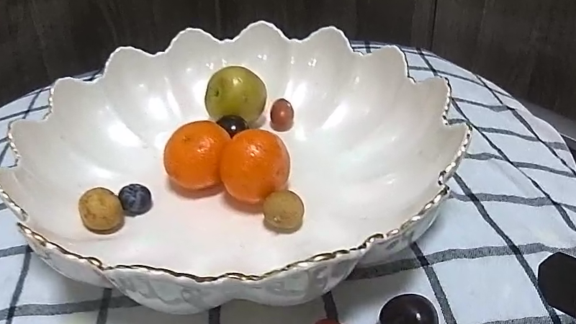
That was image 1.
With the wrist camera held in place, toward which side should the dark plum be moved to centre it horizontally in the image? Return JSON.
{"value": "left"}
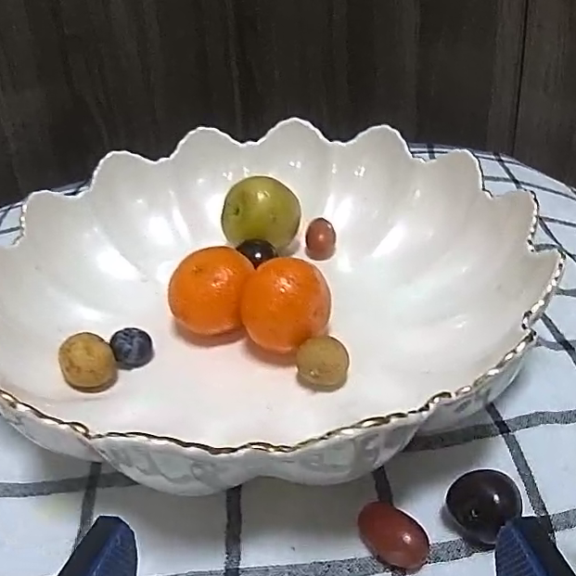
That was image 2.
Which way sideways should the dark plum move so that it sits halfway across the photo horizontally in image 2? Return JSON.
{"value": "left"}
